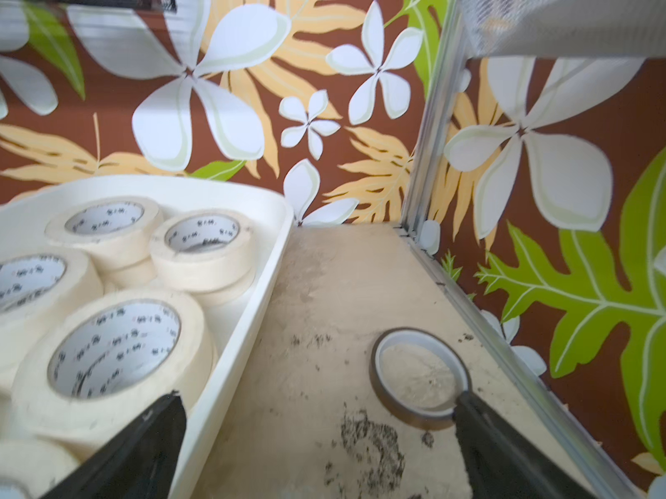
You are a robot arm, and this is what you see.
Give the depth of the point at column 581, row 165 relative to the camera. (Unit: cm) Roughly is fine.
29 centimetres

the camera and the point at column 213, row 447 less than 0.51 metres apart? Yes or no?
Yes

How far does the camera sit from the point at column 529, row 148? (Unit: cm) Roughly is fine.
35 centimetres

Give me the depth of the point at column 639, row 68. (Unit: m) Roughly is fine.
0.25 metres

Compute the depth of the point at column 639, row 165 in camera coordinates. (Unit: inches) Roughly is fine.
10 inches

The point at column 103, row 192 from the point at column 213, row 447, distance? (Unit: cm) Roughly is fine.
36 centimetres

